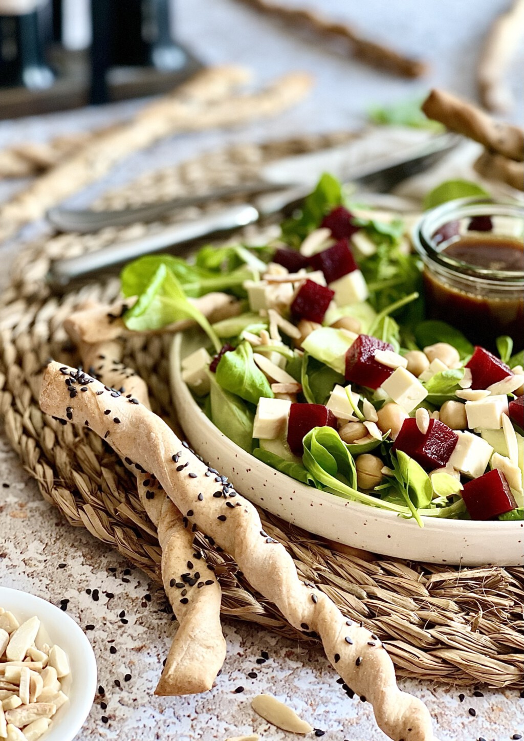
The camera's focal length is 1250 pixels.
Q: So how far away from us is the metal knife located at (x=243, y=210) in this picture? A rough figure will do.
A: Roughly 0.55 m from the viewpoint.
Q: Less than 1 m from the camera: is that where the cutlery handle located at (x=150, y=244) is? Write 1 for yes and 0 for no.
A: 1
